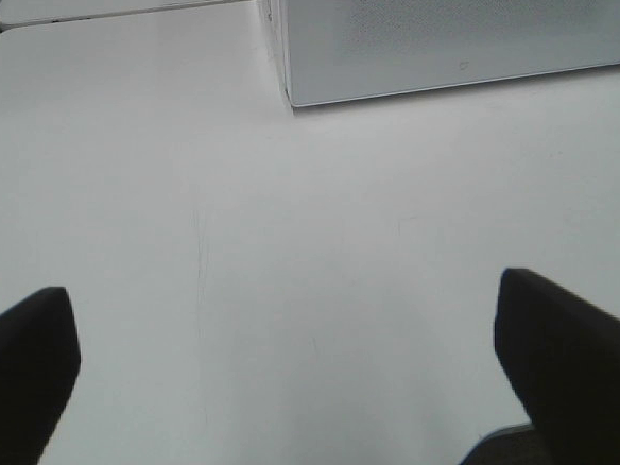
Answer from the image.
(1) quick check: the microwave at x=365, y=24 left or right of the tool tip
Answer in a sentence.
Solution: To reach the microwave at x=365, y=24, the hand has to go right.
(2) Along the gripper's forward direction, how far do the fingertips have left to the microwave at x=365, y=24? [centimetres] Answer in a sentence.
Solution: The approach depth from the fingertips to the microwave at x=365, y=24 is about 37.4 cm.
